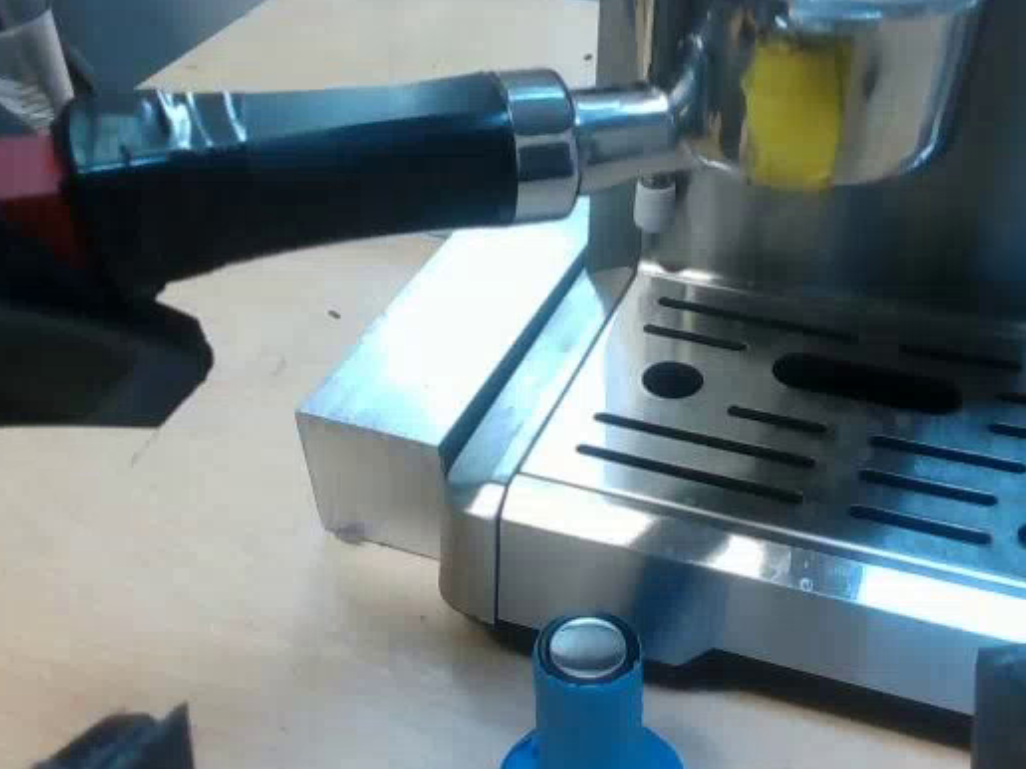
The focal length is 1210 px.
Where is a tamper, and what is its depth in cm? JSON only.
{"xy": [590, 768], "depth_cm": 29.4}
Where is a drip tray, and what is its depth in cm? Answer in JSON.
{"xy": [847, 457], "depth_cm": 34.6}
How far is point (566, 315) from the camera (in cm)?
41.1
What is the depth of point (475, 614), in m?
0.362
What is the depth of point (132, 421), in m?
0.217
